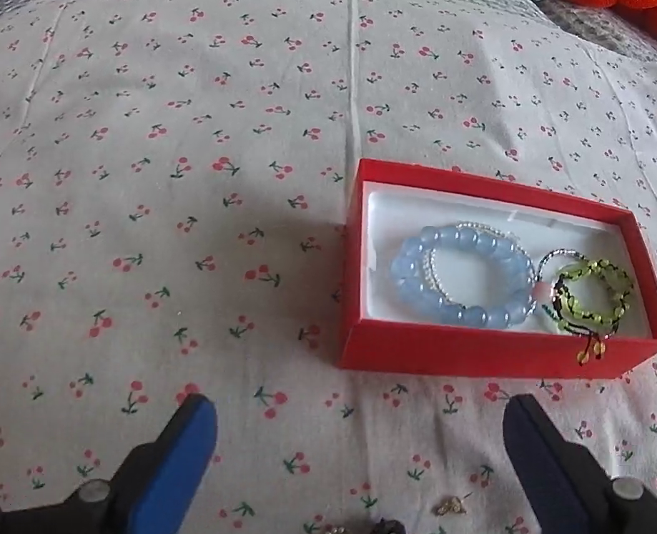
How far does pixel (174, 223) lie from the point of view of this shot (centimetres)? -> 25.2 centimetres
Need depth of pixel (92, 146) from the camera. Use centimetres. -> 27.8 centimetres
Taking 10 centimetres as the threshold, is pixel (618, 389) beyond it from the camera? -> Yes
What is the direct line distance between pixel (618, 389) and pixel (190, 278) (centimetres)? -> 25.9 centimetres
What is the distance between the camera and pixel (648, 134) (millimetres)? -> 372 millimetres
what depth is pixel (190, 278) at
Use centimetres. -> 22.8 centimetres
